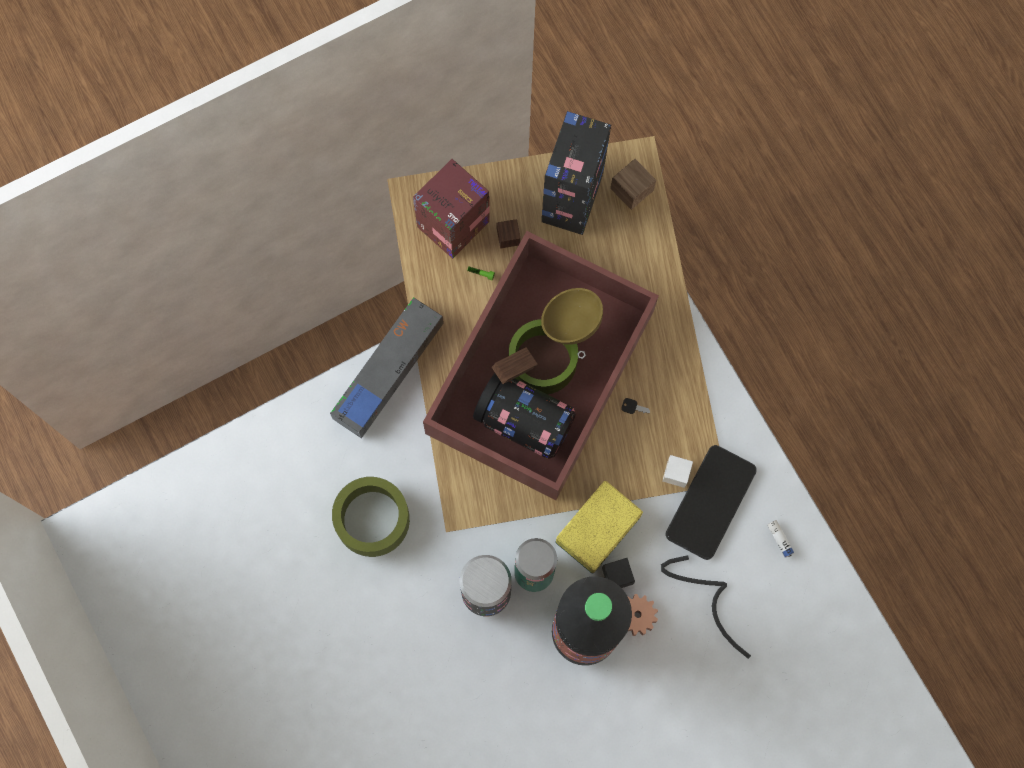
Operator: How far away from the viewer does the phone at x=711, y=502 sit?
A: 7.1 ft
B: 13.4 ft
Robot: A: 7.1 ft
Operator: Camera-to-bowl at x=572, y=316 range?
A: 15.2 ft
B: 10.4 ft
C: 7.2 ft
Robot: C: 7.2 ft
Operator: How far does the phone at x=711, y=502 sit from the bowl at x=572, y=316?
A: 4.9 ft
B: 1.0 ft
C: 1.7 ft
D: 2.9 ft
Robot: B: 1.0 ft
